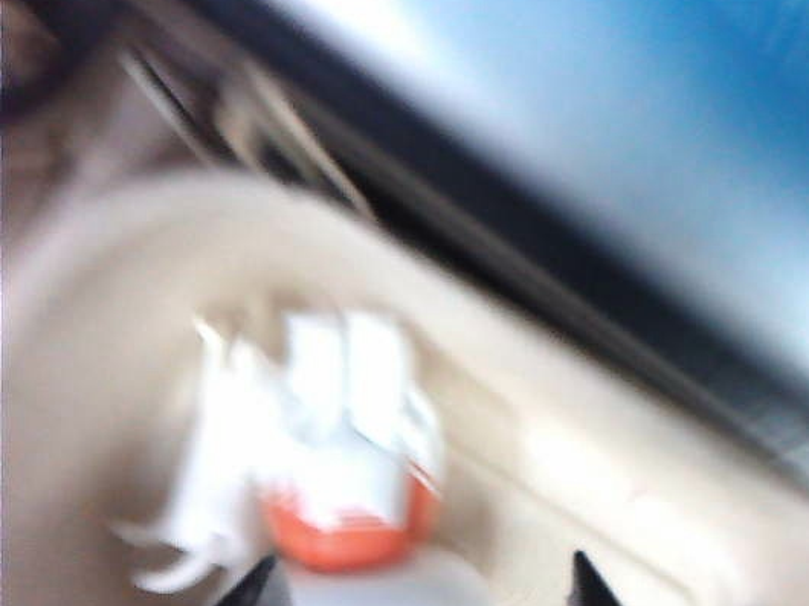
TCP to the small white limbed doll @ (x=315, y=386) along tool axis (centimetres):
5.4
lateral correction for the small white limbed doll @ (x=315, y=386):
left
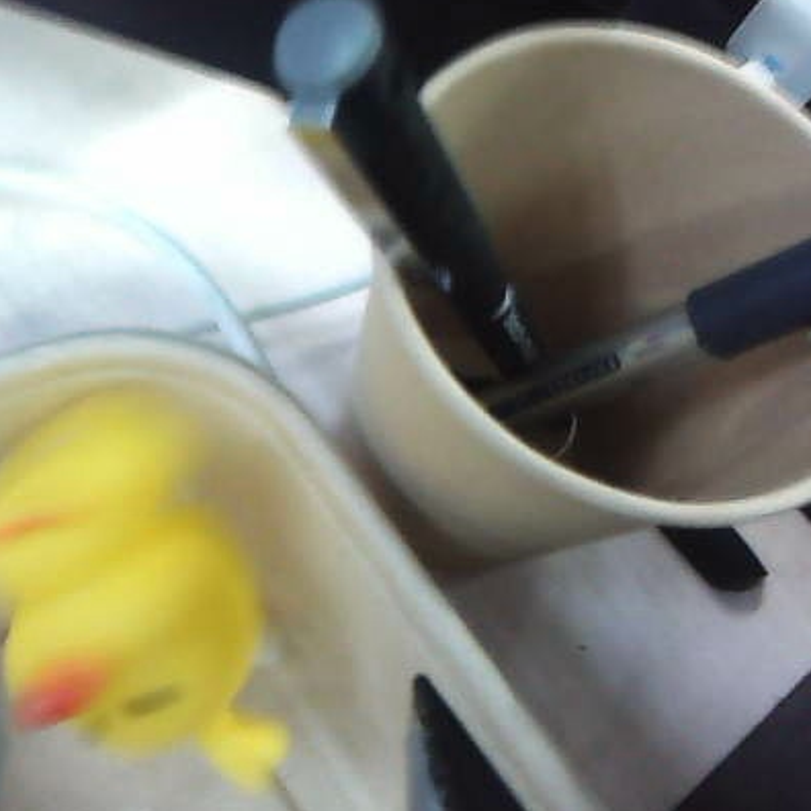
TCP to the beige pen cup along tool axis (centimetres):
8.4
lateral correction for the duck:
left
